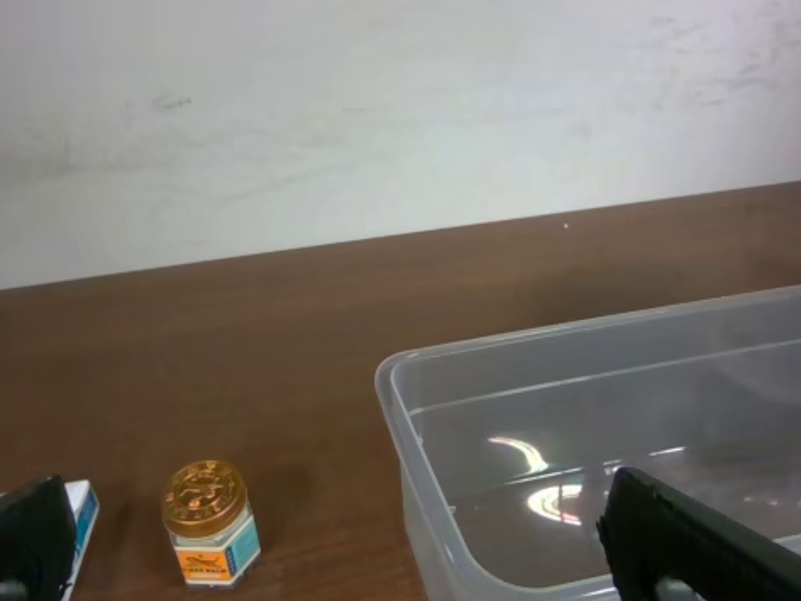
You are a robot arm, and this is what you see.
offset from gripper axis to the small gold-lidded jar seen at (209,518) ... 0.061 m to the left / 0.124 m down
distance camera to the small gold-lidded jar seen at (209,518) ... 0.249 m
